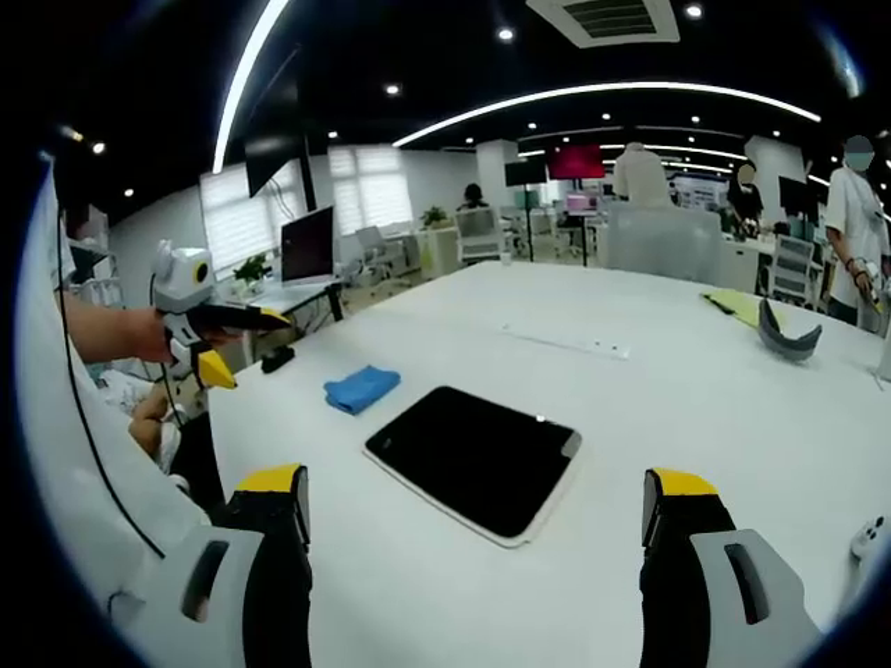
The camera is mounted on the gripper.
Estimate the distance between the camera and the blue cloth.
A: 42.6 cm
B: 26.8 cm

A

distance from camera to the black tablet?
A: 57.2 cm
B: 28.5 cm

B

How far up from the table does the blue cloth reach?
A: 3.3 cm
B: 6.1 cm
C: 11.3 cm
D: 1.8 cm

D

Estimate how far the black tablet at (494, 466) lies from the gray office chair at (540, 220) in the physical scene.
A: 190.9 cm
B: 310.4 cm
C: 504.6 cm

C

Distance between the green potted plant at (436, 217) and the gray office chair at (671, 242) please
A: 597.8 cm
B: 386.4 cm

B

